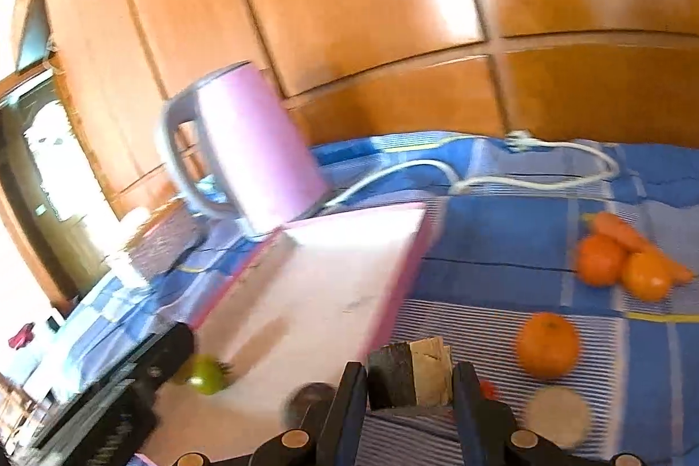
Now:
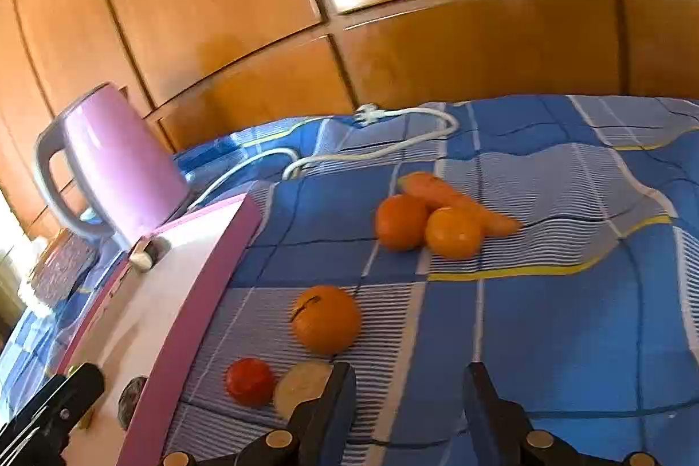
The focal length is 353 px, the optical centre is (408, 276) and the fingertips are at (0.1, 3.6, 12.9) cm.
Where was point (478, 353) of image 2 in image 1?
[679, 387]
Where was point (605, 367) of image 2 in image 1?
out of view
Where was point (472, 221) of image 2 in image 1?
[664, 269]
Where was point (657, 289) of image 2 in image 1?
out of view
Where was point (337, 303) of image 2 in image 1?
[566, 332]
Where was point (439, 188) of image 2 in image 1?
[626, 232]
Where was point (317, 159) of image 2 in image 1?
[485, 179]
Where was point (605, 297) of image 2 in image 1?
out of view
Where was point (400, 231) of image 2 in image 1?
[602, 269]
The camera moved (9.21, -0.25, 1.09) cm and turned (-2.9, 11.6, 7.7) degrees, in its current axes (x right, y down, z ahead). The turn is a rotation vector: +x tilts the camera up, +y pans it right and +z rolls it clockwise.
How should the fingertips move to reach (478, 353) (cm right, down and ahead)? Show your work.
In image 1: (679, 387)
Lens distortion: too large to triangulate
Estimated depth ~ 17.1 cm
Right of the camera = (x - centre x) * depth / focal length = (478 - 408) * 17.1 / 353 = 3.4 cm
Down from the camera = (y - centre y) * depth / focal length = (353 - 276) * 17.1 / 353 = 3.7 cm
Offset = (right, down, depth) - fingertips = (3.4, 3.7, 17.1) - (0.1, 3.6, 12.9) = (3.3, 0.1, 4.2) cm
Between the fingers? no
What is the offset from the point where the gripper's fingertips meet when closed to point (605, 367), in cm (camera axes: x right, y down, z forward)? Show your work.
In image 1: out of view, so can't triangulate
Estimated depth ~ 13.7 cm
Right of the camera ~ 8.9 cm
Down from the camera ~ 4.0 cm
Offset = (right, down, depth) - fingertips = (8.9, 4.0, 13.7) - (0.1, 3.6, 12.9) = (8.8, 0.4, 0.8) cm
Between the fingers? no
